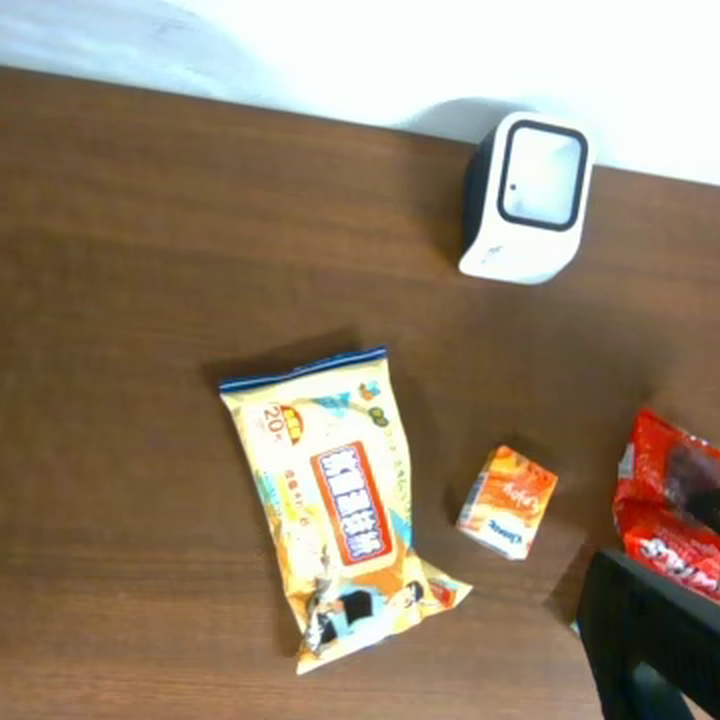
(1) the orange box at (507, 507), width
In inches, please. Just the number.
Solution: 2
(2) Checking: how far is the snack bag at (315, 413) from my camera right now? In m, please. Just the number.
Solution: 0.50
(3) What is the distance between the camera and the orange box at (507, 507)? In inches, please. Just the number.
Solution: 20
